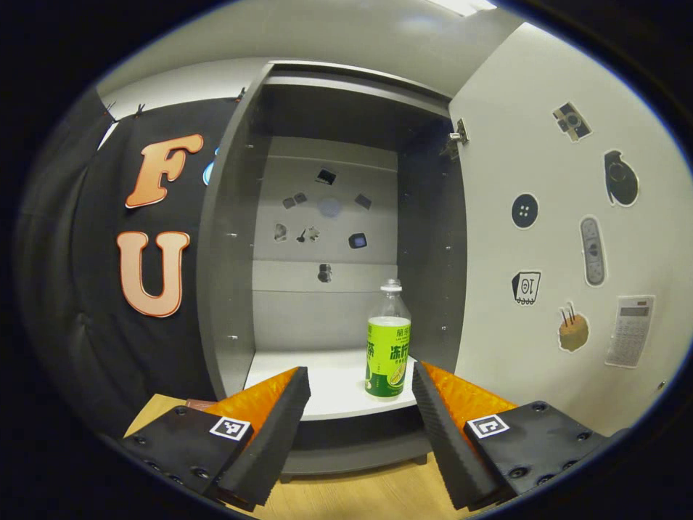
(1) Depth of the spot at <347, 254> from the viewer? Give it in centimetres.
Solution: About 57.6 cm
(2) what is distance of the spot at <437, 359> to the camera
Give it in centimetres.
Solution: About 38.3 cm
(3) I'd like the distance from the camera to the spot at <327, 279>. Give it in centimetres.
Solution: About 55.1 cm
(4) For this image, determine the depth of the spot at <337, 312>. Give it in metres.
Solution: About 0.552 m
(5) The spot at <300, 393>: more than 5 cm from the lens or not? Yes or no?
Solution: Yes
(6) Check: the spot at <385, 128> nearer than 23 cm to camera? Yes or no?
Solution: No
